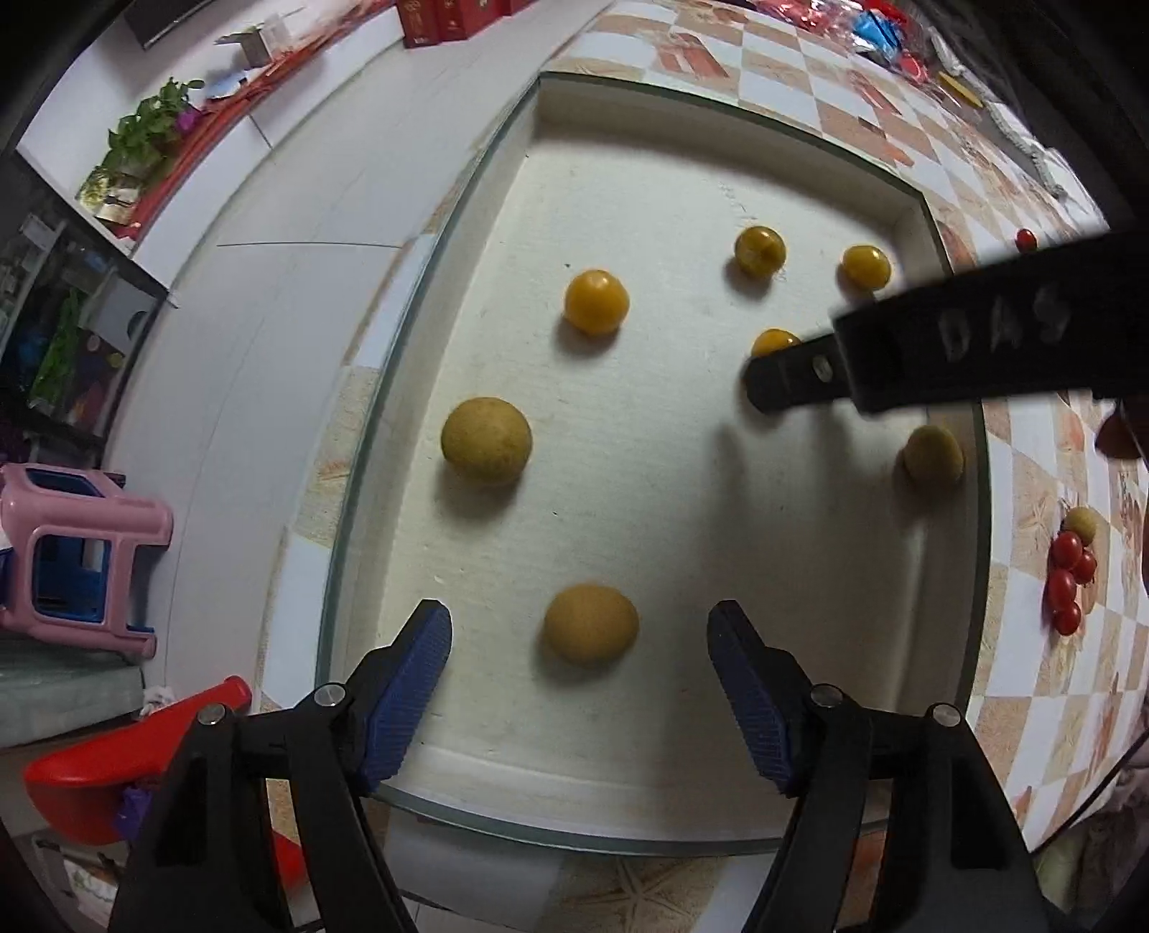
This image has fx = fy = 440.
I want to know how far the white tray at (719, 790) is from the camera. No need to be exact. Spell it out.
Twelve centimetres
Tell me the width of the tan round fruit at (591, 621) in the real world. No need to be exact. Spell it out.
Three centimetres
